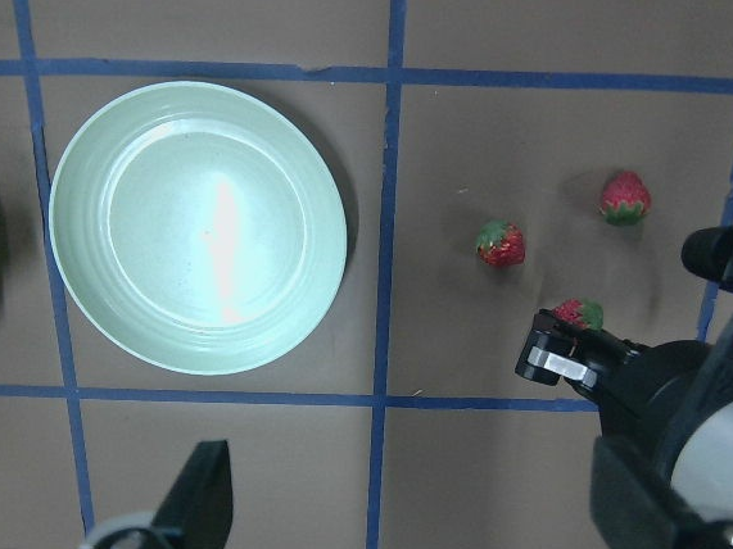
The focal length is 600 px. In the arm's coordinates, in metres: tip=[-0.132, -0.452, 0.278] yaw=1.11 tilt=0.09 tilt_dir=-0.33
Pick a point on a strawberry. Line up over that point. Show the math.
Strawberry: pixel (627, 198)
Where the gripper would land: (386, 242)
Error right in the picture ≈ 0.157 m
Error up in the picture ≈ 0.032 m
Picture right, in the arm's axes = (cos(yaw), sin(yaw)) = (cos(1.11), sin(1.11)) = (0.445, 0.896)
Picture up, in the arm's axes = (-sin(yaw), cos(yaw)) = (-0.896, 0.445)
Move = error right × picture right + error up × picture up = 0.157 × (0.445, 0.896) + 0.032 × (-0.896, 0.445) = (0.041, 0.155) m
Goal = tip + move = (-0.132, -0.452) + (0.041, 0.155) = (-0.091, -0.297) m
Length of the move = √(0.041² + 0.155²) = 0.160 m
Lined up before moving (within 0.02 m)? 0.160 ≥ 0.02, so no
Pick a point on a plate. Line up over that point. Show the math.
Plate: pixel (198, 222)
Where the gripper would land: (386, 242)
Error right in the picture ≈ -0.131 m
Error up in the picture ≈ 0.017 m
Picture right, in the arm's axes = (cos(yaw), sin(yaw)) = (cos(1.11), sin(1.11)) = (0.445, 0.896)
Picture up, in the arm's axes = (-sin(yaw), cos(yaw)) = (-0.896, 0.445)
Move = error right × picture right + error up × picture up = -0.131 × (0.445, 0.896) + 0.017 × (-0.896, 0.445) = (-0.074, -0.110) m
Goal = tip + move = (-0.132, -0.452) + (-0.074, -0.110) = (-0.206, -0.562) m
Length of the move = √((-0.074)² + (-0.110)²) = 0.133 m
Lined up before moving (within 0.02 m)? 0.133 ≥ 0.02, so no
